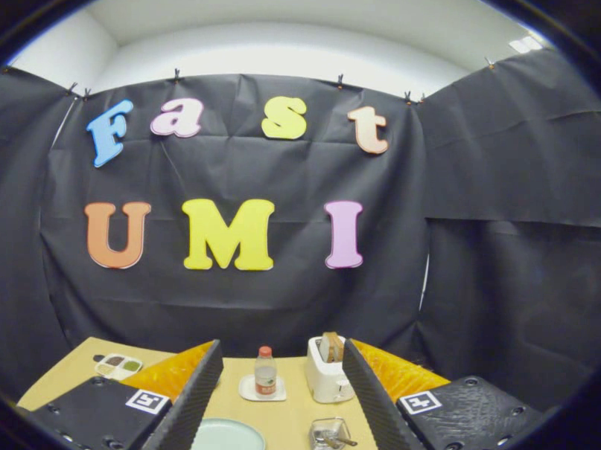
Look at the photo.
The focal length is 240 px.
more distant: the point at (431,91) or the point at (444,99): The point at (431,91)
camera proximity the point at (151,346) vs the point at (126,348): The point at (126,348)
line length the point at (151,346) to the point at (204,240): 60.1 cm
